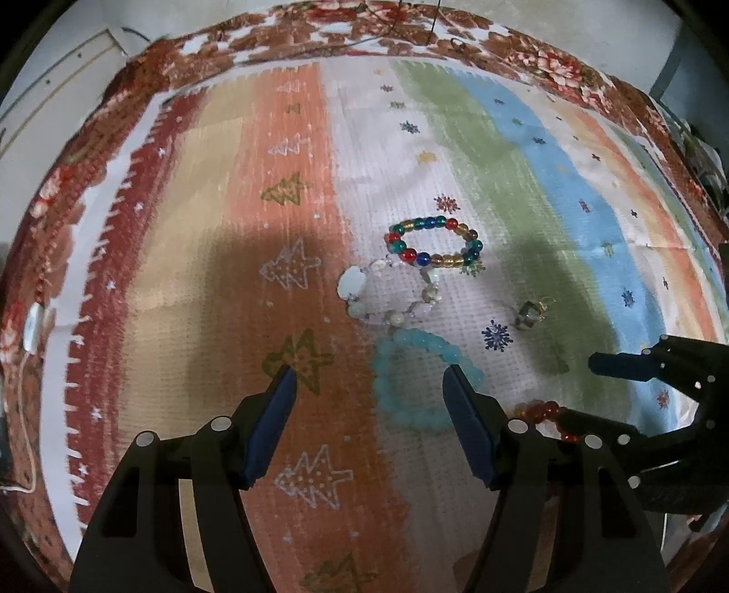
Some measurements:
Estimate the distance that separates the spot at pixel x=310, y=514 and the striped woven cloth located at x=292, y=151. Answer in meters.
That's roughly 0.284 meters.

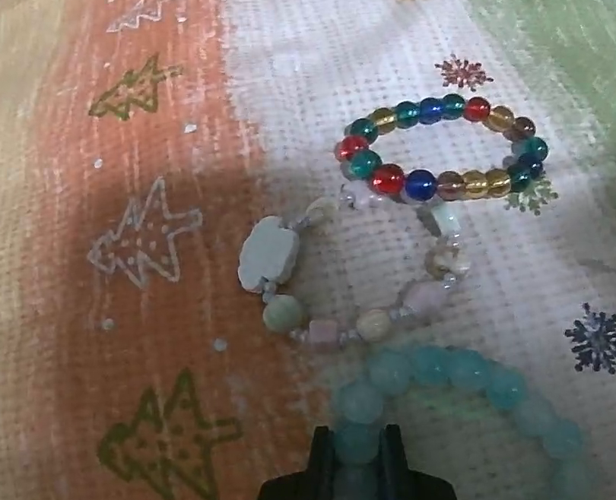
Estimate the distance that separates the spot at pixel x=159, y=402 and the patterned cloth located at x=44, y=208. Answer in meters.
That's roughly 0.092 meters.

